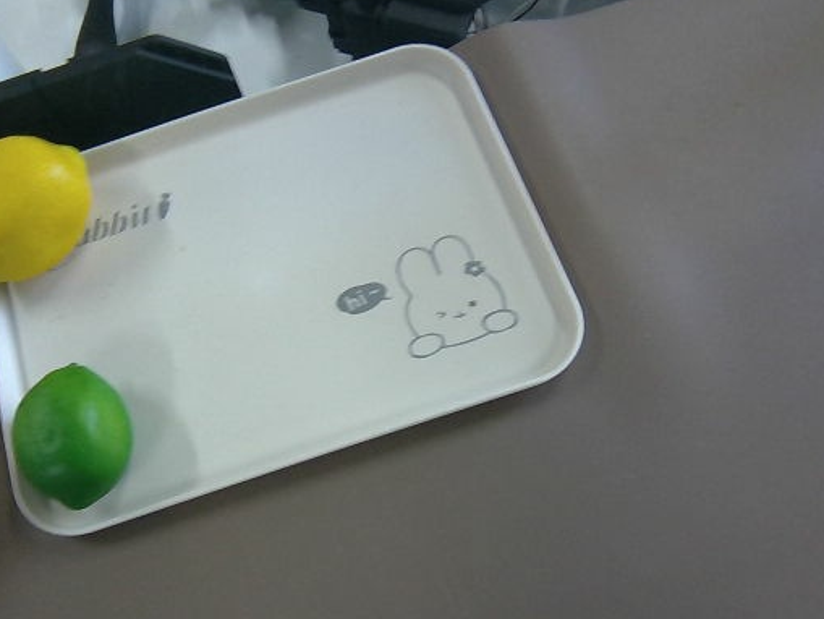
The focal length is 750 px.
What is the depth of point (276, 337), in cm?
41.0
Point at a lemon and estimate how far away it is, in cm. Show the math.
Location: (18, 200)
Edge pixels: (15, 136), (15, 279)
Size in pixels = 279 − 136 = 143 px
Real size ≈ 7.5 cm
Depth = focal length × real size ÷ size in pixels = 750 × 7.5 ÷ 143 = 39.3 cm
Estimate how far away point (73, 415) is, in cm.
35.9
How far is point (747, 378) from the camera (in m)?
0.38
